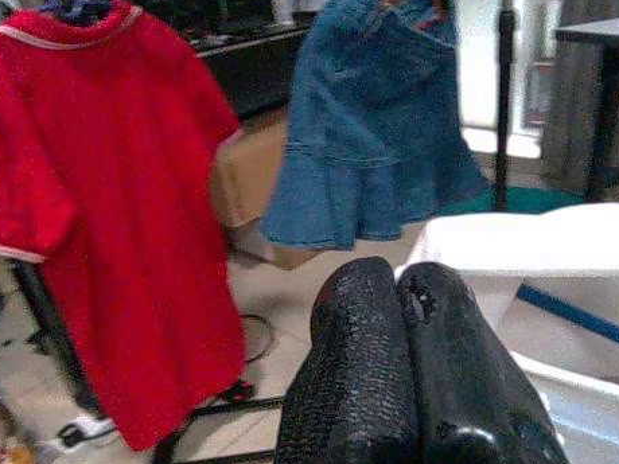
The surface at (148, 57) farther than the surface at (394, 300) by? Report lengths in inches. 29.1 inches
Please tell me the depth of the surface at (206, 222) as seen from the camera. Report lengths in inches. 35.8 inches
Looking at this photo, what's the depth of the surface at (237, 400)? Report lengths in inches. 42.9 inches
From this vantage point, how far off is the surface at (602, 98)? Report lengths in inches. 29.8 inches
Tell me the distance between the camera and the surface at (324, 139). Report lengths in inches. 27.2 inches
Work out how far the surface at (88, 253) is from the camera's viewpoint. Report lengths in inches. 30.4 inches
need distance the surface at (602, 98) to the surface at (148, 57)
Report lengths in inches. 26.0 inches
